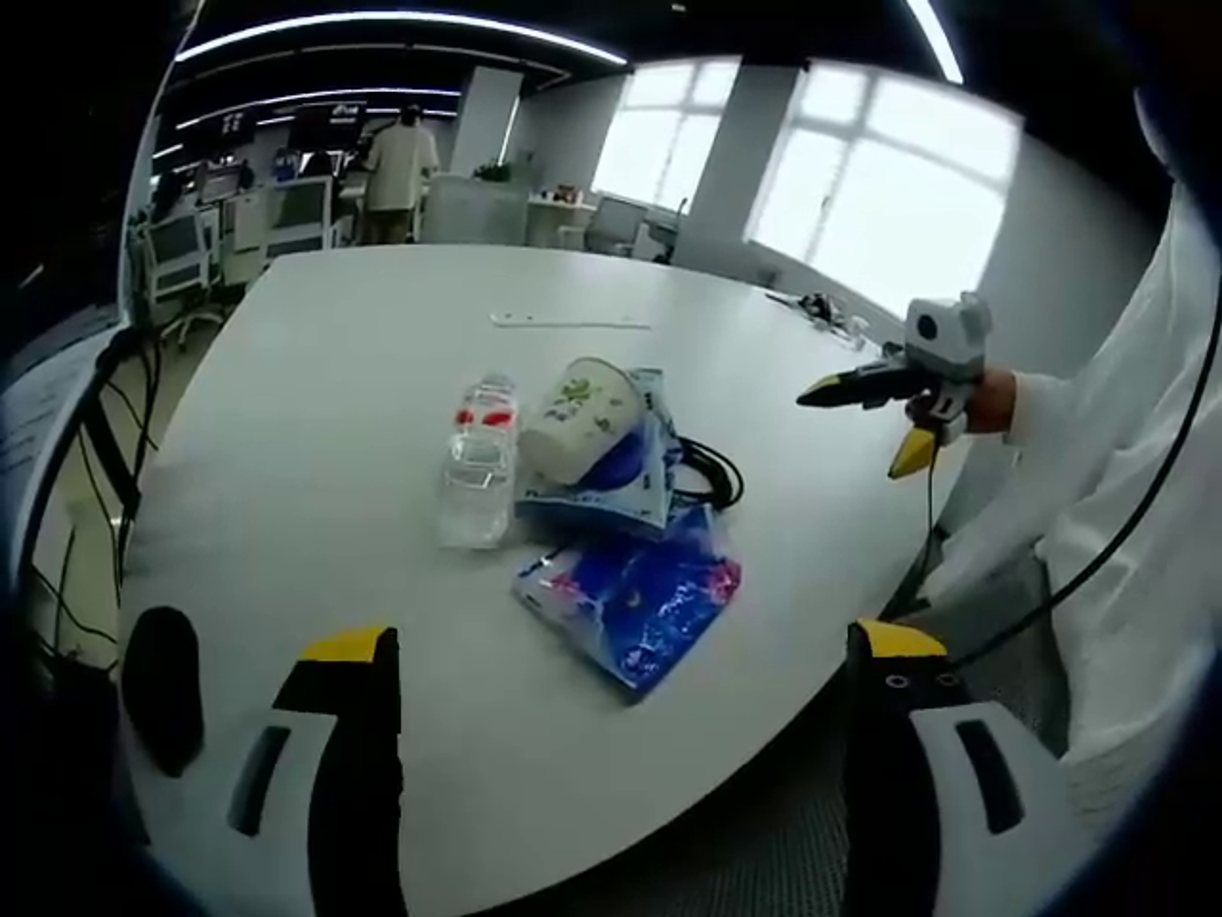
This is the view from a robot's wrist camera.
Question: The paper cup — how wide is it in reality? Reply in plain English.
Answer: I'd say 5.6 cm.

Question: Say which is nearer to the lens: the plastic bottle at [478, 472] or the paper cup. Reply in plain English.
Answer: The plastic bottle, by the look of it.

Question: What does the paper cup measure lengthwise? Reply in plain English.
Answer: It comes to about 10.0 cm.

